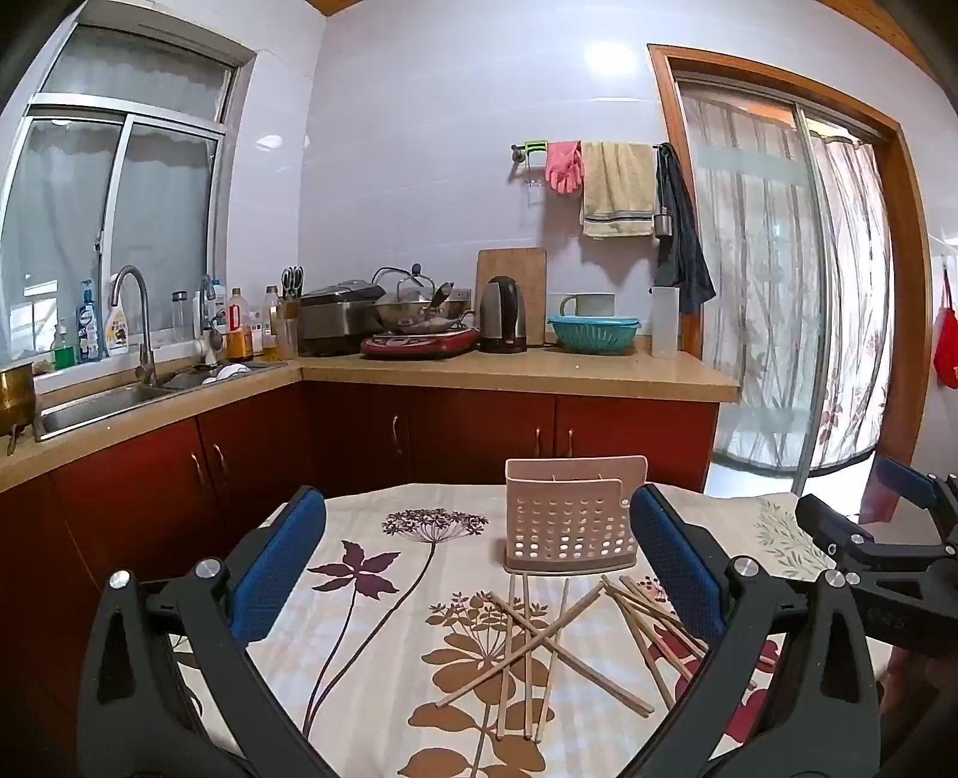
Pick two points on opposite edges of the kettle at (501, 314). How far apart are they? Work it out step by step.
Actual span ≈ 13.8 cm
Edges: (479, 314), (525, 314)
Apparent span = 525 - 479 = 46 px
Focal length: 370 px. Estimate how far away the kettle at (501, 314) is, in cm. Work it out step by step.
Depth = focal length × actual span / apparent span = 370 × 13.8 / 46 = 111.0 cm
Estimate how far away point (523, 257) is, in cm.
126.2
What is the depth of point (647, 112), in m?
0.998
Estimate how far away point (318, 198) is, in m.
1.499
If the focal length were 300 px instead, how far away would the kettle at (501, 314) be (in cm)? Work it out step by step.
Depth = focal length × actual span / apparent span = 300 × 13.8 / 46 = 90.0 cm
